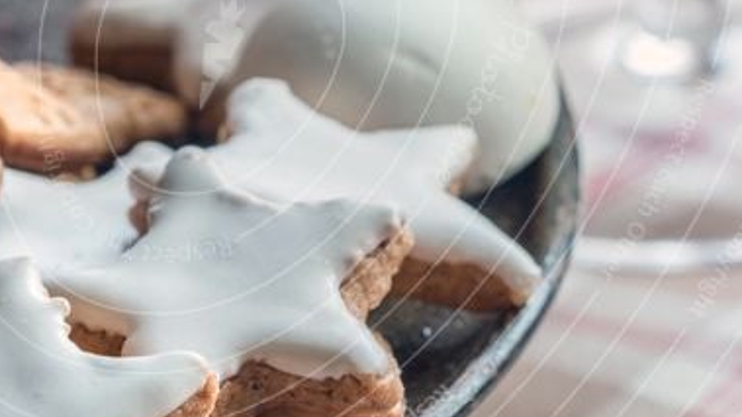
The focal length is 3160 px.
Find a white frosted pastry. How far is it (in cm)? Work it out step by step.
Location: (416, 59)
Edges: (263, 16), (556, 98)
Span in pixels = √((556 - 263)² + (98 - 16)²) = 304 px
Physical span ≈ 4.6 cm
Depth = focal length × physical span / span in pixels = 3160 × 4.6 / 304 = 47.8 cm
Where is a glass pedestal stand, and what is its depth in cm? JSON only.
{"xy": [664, 40], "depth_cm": 62.7}
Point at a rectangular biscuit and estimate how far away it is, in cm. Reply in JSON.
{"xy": [14, 96], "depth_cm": 47.4}
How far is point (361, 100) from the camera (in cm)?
47.5
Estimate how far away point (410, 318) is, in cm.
43.7
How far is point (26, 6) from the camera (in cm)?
51.5
